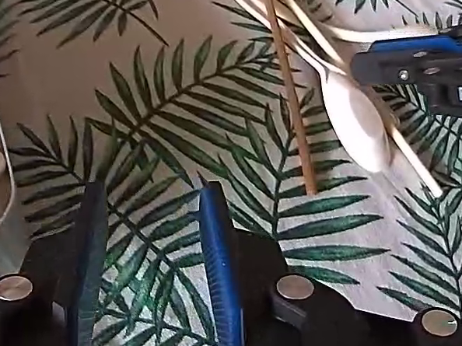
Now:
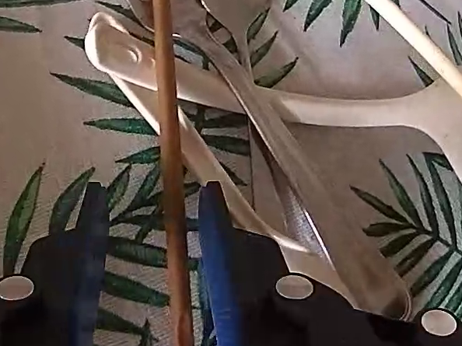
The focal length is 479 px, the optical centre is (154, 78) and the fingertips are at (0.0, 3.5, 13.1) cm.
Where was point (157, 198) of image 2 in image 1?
[269, 56]
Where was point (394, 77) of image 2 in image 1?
[383, 30]
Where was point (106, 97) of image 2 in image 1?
[241, 15]
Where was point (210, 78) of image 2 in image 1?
[292, 13]
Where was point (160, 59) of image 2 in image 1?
[267, 3]
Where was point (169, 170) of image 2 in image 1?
[279, 47]
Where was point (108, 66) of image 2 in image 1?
out of view
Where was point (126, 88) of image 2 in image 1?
[253, 11]
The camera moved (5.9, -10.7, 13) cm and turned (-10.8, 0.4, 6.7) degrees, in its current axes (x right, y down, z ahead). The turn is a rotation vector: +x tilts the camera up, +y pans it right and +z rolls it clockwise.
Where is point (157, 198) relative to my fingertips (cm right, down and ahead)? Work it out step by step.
Match in image 1: (269, 56)
Lens distortion: small
Corrected for the turn = (269, 56) rotated by (10.8, -0.4, -6.7) degrees = (260, -50)
Parallax in y = -50 − 198 = -248 px
Pixels from centre = -50 − 78 = -128 px
Depth = (focal length × move down − pixels from centre × move ahead) ÷ parallax = (479 × (-10.7) − (-128) × 13) ÷ (-248) = (-5125.3 − (-1664)) ÷ (-248) = -3461.3 ÷ (-248) = 14.0 cm
Right of the camera = (x − centre x) × depth ÷ focal length = (157 − 154) × 14.0 ÷ 479 = 0.1 cm
Down from the camera = (y − centre y) × depth ÷ focal length = (198 − 78) × 14.0 ÷ 479 = 3.5 cm
Offset = (right, down, depth) − fingertips = (0.1, 3.5, 14.0) − (0.0, 3.5, 13.1) = (0.1, 0.0, 0.9) cm
If I closed now, would that point be between the fingertips? maybe
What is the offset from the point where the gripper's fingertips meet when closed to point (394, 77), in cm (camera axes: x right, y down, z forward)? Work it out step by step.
Match in image 1: (383, 30)
Lens distortion: noticeable, but triangulation still works here
Corrected for the turn = (383, 30) rotated by (10.8, -0.4, -6.7) degrees = (376, -91)
Parallax in y = -91 − 77 = -168 px
Pixels from centre = -91 − 78 = -169 px
Depth = (focal length × move down − pixels from centre × move ahead) ÷ parallax = (479 × (-10.7) − (-169) × 13) ÷ (-168) = (-5125.3 − (-2197)) ÷ (-168) = -2928.3 ÷ (-168) = 17.4 cm
Right of the camera ≈ 9.6 cm
Down from the camera ≈ 0.0 cm
Offset = (right, down, depth) − fingertips = (9.6, 0.0, 17.4) − (0.0, 3.5, 13.1) = (9.6, -3.5, 4.3) cm
If I closed now, would that point be between the fingertips? no
